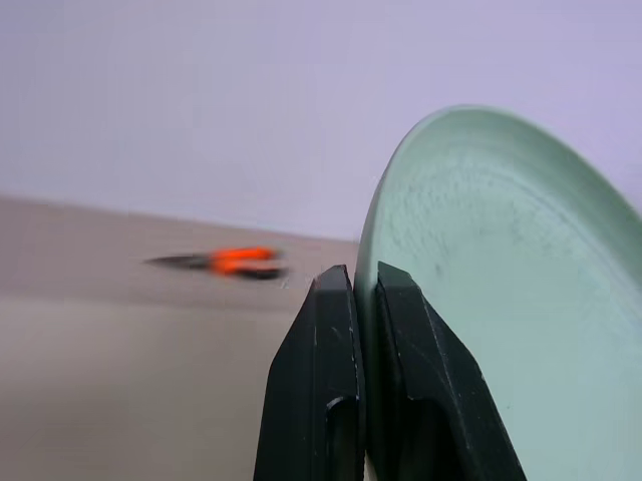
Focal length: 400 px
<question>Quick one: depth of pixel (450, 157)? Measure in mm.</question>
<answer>155 millimeters</answer>
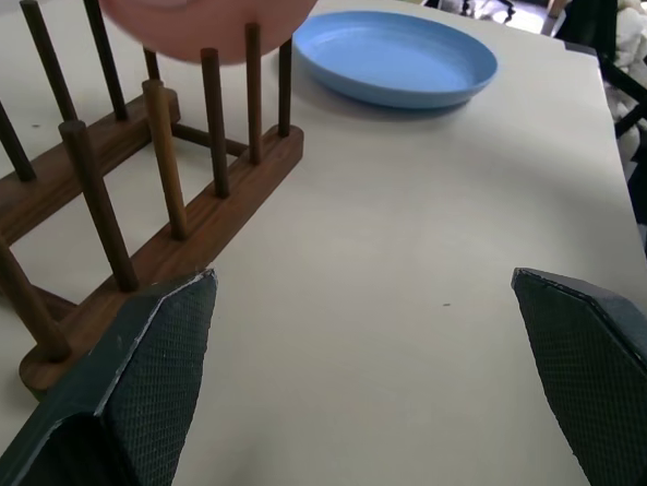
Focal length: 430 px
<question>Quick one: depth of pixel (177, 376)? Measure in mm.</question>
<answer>78 millimeters</answer>
